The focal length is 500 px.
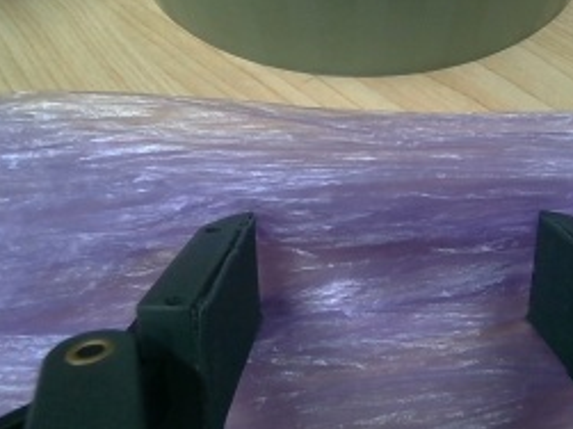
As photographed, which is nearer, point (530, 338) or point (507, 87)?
point (530, 338)

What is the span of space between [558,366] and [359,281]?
37 millimetres

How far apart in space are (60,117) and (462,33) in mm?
110

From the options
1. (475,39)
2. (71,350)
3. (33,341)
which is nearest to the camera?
(71,350)

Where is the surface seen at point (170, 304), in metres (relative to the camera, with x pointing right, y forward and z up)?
(-0.015, 0.066, -0.012)

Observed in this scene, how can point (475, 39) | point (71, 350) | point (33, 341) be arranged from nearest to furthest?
point (71, 350), point (33, 341), point (475, 39)

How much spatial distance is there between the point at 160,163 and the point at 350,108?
52 mm

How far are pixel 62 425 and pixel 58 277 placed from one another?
5.0cm

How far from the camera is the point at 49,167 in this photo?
12.3 cm

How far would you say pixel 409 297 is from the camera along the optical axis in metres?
0.089

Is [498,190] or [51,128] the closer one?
[498,190]

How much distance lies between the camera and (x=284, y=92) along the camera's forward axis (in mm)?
142

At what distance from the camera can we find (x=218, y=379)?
0.227 feet

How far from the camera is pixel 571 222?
81 mm

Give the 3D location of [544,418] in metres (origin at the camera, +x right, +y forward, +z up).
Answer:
(0.041, 0.075, -0.033)

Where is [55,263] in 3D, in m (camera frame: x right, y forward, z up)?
(-0.043, 0.099, -0.009)

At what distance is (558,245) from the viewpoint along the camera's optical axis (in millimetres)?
78

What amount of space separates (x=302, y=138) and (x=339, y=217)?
36mm

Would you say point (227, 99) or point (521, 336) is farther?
point (227, 99)

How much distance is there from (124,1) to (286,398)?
14.3cm

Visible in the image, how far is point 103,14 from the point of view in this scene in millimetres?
168

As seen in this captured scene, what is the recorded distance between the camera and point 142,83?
0.491 feet

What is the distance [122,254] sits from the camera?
0.326ft
